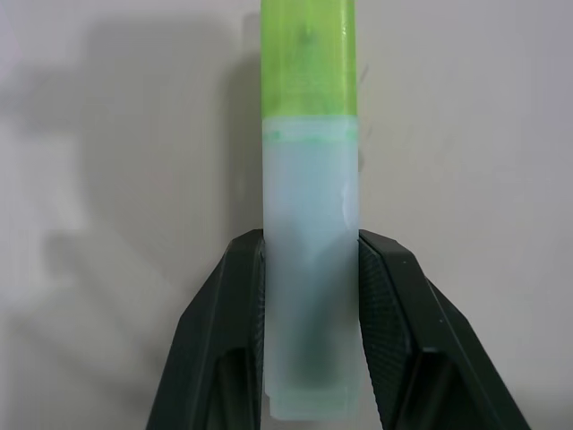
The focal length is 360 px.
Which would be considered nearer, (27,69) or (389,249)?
(389,249)

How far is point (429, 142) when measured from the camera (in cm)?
10.5

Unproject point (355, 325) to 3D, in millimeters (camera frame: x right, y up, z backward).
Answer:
(17, -27, -86)

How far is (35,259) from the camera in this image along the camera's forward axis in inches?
4.36

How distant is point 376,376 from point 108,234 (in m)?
0.087

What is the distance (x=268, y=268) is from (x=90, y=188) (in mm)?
65

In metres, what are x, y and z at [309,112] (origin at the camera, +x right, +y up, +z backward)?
(0.005, 0.025, -0.083)

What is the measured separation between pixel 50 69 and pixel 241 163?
0.225 ft

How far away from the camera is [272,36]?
8.4 cm

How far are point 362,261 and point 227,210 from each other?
42 millimetres

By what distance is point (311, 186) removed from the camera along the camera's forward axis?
0.084 m

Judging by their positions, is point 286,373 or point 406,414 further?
point 286,373

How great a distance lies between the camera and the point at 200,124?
0.349ft

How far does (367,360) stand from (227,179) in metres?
0.061

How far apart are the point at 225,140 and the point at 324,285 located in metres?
0.052

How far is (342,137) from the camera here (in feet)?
0.276

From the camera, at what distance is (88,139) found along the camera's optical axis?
0.109m

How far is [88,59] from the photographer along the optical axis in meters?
0.109

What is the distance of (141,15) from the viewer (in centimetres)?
10.7

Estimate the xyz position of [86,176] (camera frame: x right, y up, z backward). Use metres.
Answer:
(-0.062, 0.012, -0.110)
